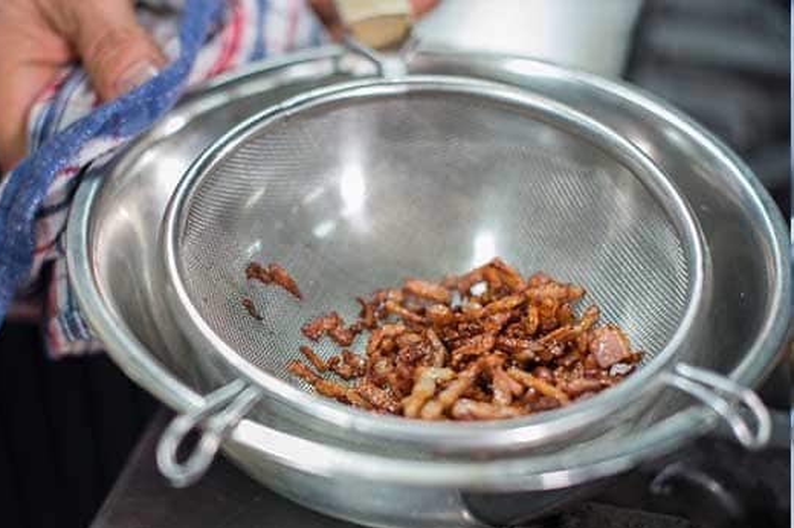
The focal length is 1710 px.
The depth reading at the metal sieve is 78.8 cm.
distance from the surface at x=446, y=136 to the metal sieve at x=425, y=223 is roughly 4.1 cm
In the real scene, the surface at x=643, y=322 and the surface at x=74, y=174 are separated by 24.7 cm, point to point.
